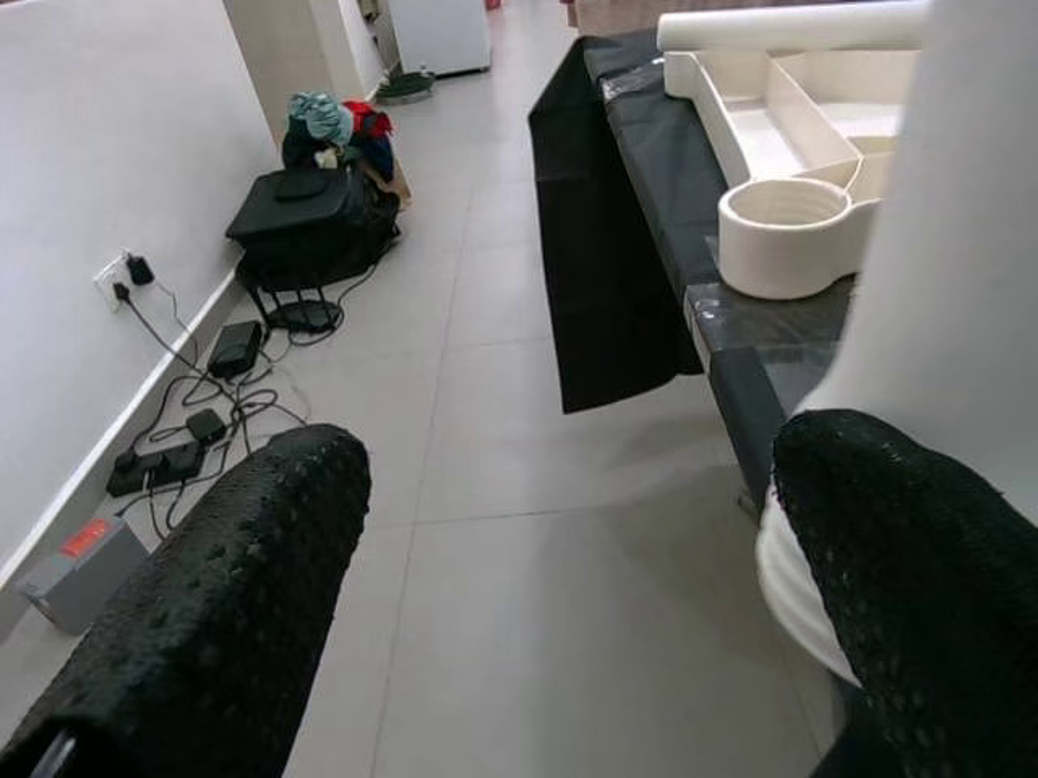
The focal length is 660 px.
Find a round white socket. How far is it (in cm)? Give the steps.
Location: (787, 237)
Opposite edges: (719, 239), (842, 239)
Apparent size = 842 − 719 = 123 px
Actual size ≈ 6.3 cm
Depth = focal length × actual size ÷ apparent size = 660 × 6.3 ÷ 123 = 33.8 cm
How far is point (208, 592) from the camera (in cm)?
6.1
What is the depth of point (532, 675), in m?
0.89
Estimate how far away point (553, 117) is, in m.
0.81
